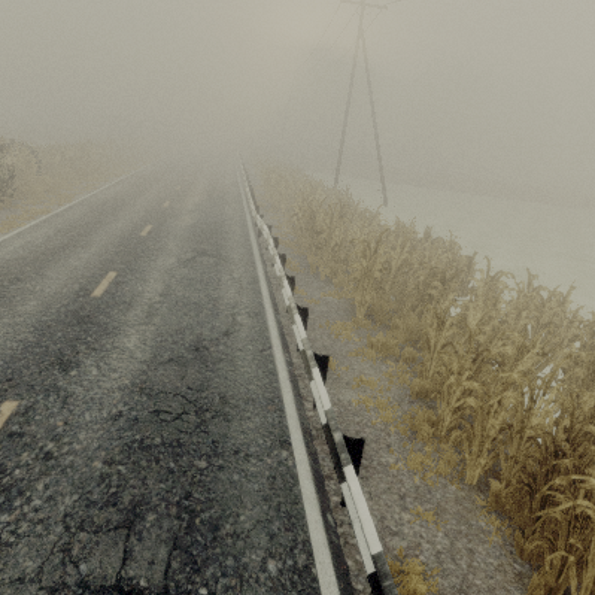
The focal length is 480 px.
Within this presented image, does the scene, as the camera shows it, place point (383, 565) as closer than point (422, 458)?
Yes

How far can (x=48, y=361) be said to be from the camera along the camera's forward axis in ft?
23.7

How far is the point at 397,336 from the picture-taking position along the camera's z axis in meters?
9.49

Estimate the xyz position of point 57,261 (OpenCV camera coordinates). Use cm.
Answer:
(-593, -87, 1199)

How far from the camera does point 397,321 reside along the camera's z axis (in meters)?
10.4

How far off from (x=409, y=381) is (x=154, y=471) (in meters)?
4.74

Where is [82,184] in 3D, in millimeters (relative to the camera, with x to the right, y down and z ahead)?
(-11684, -6159, 26459)

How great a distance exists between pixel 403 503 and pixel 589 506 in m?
2.17

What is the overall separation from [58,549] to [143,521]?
0.74m

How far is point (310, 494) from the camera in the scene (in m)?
5.31

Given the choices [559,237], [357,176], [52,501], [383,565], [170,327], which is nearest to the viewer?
[383,565]

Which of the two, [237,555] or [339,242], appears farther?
[339,242]

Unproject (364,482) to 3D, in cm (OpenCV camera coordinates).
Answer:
(83, 229, 583)

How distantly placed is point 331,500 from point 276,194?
21.8 meters

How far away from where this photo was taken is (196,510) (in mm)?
4828

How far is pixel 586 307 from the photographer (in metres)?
16.6

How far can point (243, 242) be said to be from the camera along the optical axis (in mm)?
16666

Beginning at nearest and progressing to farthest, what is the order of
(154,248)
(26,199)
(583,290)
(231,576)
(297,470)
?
(231,576) < (297,470) < (154,248) < (583,290) < (26,199)

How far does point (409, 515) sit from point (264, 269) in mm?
9481

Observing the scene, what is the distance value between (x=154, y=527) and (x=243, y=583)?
3.43ft

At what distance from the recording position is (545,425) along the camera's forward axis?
5167 millimetres
